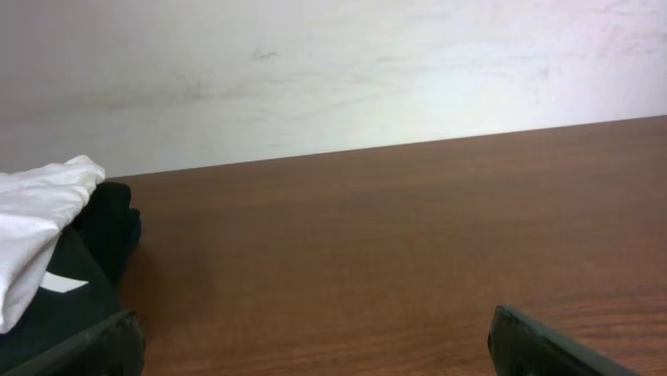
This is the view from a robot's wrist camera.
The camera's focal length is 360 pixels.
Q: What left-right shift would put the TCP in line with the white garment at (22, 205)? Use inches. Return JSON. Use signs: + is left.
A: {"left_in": 9.9}
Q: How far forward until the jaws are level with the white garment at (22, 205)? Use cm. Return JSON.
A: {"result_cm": 19.5}
